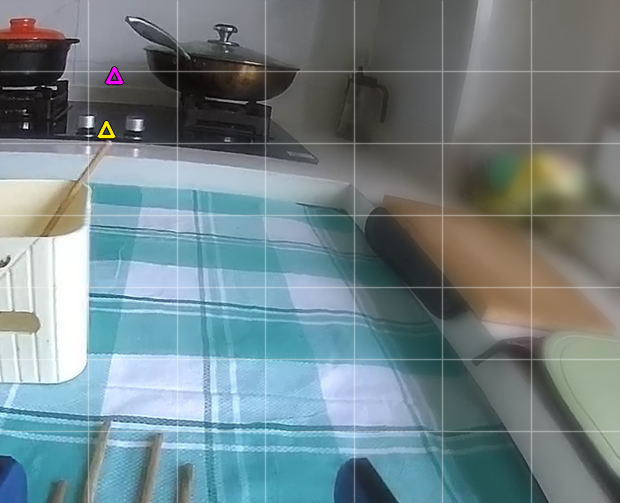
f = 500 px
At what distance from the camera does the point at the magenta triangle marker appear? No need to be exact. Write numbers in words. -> One hundred twenty centimetres
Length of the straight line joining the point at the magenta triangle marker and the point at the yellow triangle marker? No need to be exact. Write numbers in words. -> Forty-one centimetres
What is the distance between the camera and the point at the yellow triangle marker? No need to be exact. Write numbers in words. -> Eighty-eight centimetres
